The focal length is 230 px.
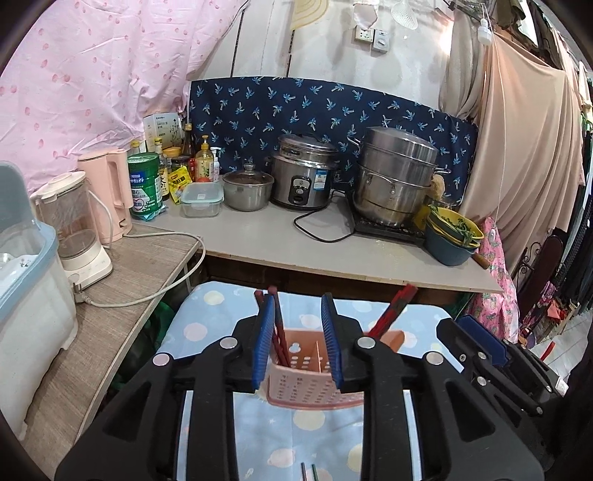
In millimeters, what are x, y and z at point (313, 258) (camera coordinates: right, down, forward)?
(43, 49, 610)

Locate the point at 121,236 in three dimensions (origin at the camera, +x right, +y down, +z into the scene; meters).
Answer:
(-0.491, -0.010, 0.496)

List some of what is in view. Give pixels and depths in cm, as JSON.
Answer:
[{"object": "stacked steamer pot", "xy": [397, 178], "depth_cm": 65.4}, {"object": "counter", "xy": [259, 237], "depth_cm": 66.2}, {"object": "pink perforated utensil basket", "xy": [308, 374], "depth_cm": 22.5}, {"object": "blue spotted cloth", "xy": [208, 318], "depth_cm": 43.0}, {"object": "rice cooker", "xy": [304, 178], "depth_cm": 77.1}]

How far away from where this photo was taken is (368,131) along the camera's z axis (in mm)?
683

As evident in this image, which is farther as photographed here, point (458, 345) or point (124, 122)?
point (124, 122)

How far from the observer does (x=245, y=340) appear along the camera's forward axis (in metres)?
0.081

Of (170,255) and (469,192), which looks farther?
(469,192)

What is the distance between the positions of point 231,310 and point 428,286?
0.543 meters

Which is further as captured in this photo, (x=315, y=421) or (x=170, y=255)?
(x=170, y=255)

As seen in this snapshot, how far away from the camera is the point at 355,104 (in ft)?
2.804

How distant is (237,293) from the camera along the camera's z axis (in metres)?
0.508

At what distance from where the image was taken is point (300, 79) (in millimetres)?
816

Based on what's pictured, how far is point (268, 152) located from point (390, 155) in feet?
1.973

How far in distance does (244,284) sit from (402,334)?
568 mm

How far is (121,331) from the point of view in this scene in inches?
11.14

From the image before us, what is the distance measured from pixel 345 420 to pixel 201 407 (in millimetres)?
355

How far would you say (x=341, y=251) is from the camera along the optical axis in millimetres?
664

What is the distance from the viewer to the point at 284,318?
465mm
